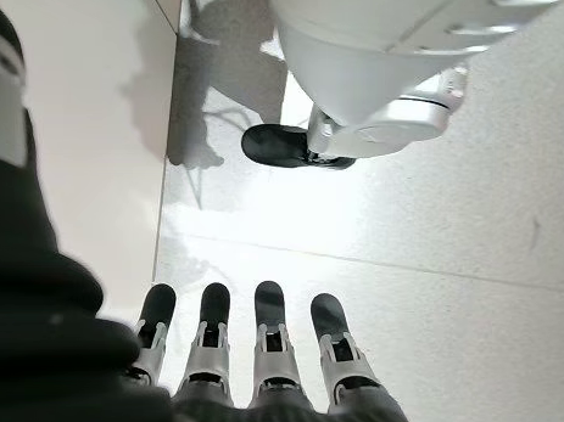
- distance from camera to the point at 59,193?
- Roughly 10.5 inches from the viewpoint.
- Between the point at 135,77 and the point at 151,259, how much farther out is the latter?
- The point at 151,259 is 6.7 inches farther back.
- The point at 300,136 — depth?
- The depth is 24.1 inches.
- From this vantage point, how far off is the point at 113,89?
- Depth: 13.4 inches.
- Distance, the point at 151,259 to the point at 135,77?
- roughly 11.0 inches
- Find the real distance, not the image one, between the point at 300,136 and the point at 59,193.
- Roughly 16.1 inches.
